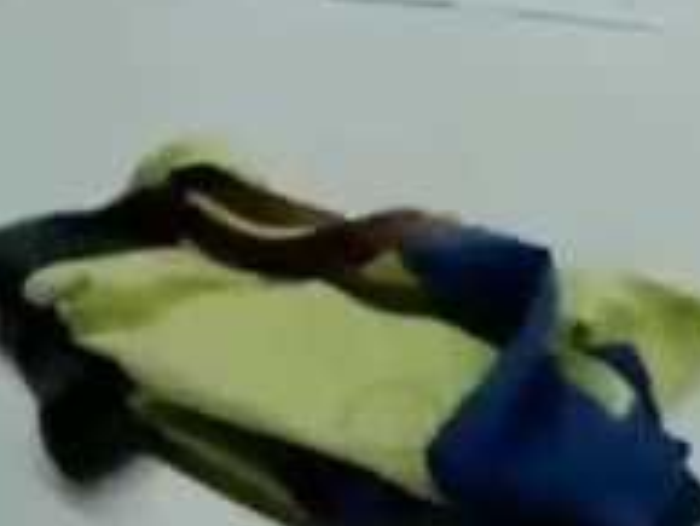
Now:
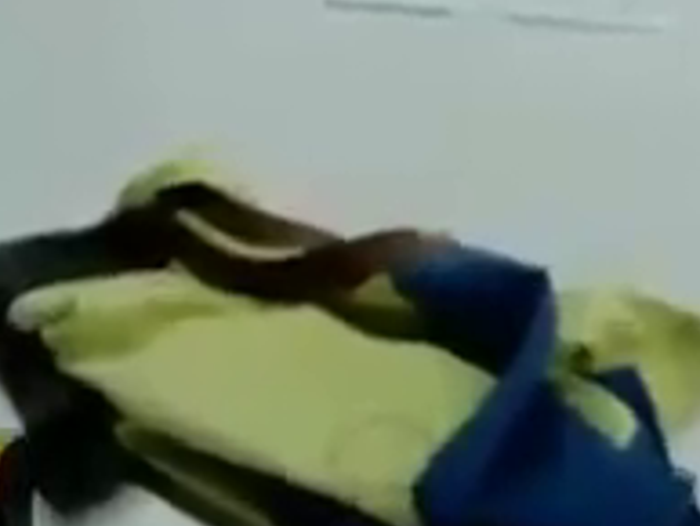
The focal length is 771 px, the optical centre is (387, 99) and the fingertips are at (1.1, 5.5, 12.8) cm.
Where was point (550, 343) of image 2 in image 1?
[552, 319]
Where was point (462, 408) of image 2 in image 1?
[469, 378]
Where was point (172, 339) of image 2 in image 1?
[184, 312]
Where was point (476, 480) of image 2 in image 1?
[484, 446]
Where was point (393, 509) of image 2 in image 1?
[407, 473]
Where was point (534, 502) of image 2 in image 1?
[537, 468]
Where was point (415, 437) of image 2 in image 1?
[425, 405]
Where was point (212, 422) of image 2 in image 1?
[226, 391]
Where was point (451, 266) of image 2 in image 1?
[455, 245]
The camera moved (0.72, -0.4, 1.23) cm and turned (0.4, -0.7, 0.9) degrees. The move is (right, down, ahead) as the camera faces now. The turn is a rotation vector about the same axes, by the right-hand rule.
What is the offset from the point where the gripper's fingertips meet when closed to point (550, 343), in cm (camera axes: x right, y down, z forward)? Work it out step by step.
Match in image 1: (552, 319)
Lens distortion: too large to triangulate
Estimated depth ≈ 22.5 cm
Right of the camera ≈ 5.0 cm
Down from the camera ≈ 7.5 cm
From the fingertips = (right, down, depth) - fingertips = (5.0, 7.5, 22.5) - (1.1, 5.5, 12.8) = (3.9, 2.0, 9.7) cm
Between the fingers? no
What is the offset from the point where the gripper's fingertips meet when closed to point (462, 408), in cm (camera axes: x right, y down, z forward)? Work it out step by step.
Match in image 1: (469, 378)
Lens distortion: too large to triangulate
Estimated depth ≈ 22.6 cm
Right of the camera ≈ 2.3 cm
Down from the camera ≈ 9.6 cm
From the fingertips = (right, down, depth) - fingertips = (2.3, 9.6, 22.6) - (1.1, 5.5, 12.8) = (1.2, 4.1, 9.8) cm
Between the fingers? no
